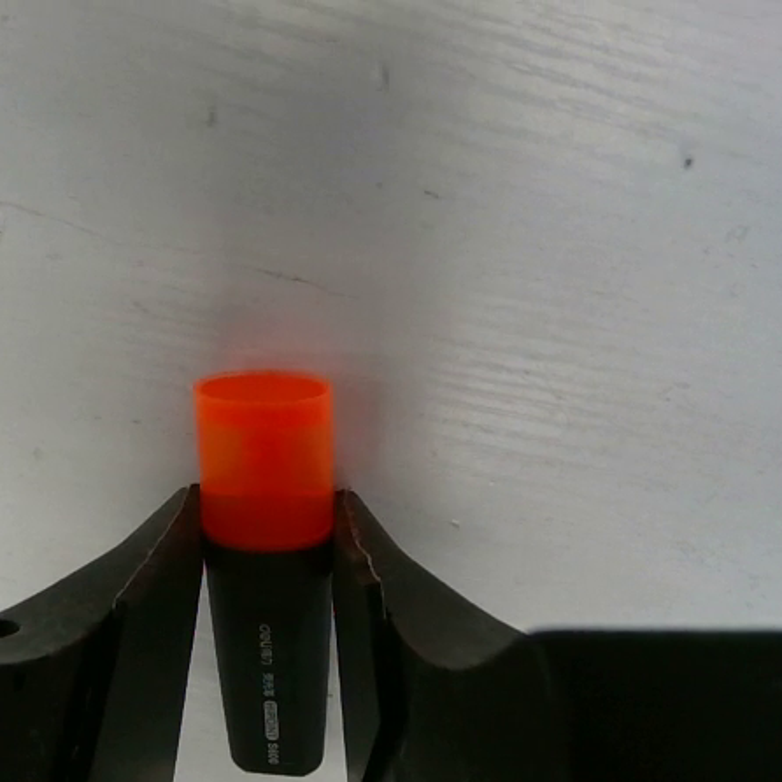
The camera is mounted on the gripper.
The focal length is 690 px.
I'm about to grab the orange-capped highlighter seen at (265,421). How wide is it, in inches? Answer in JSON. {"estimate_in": 1.0}
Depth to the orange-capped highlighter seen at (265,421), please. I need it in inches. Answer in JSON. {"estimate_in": 4.9}
